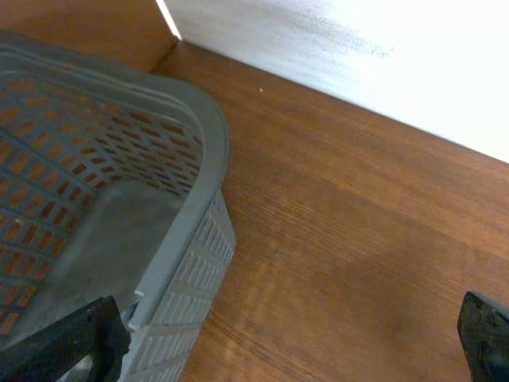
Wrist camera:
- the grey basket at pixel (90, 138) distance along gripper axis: 345 millimetres
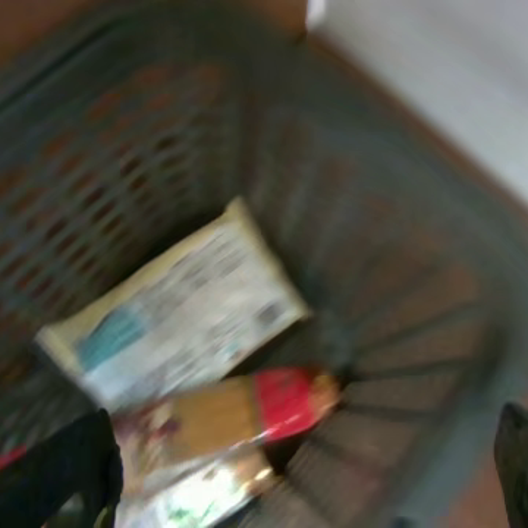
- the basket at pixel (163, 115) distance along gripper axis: 292 millimetres
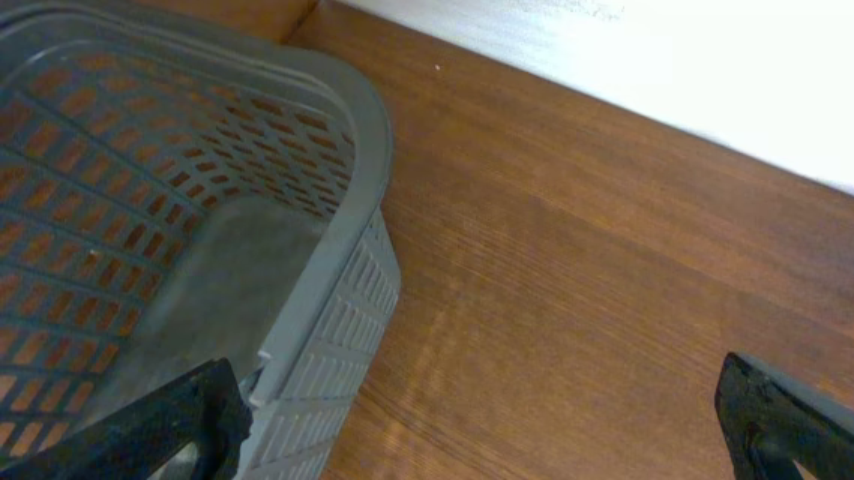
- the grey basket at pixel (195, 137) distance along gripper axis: 344 millimetres
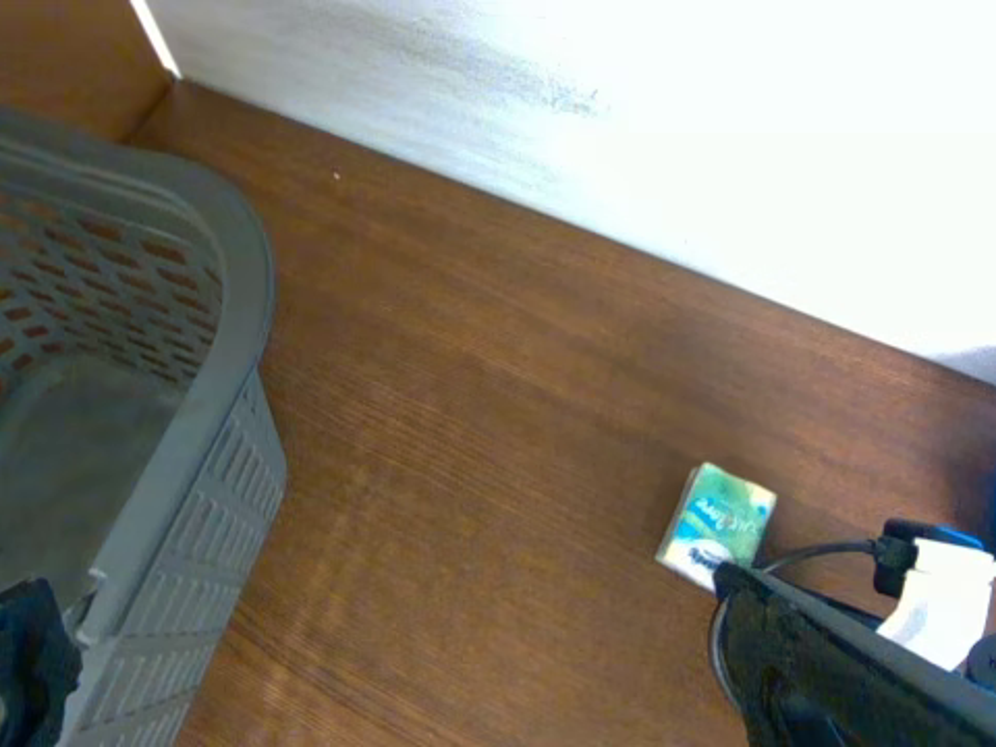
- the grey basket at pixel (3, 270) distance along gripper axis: 345 millimetres
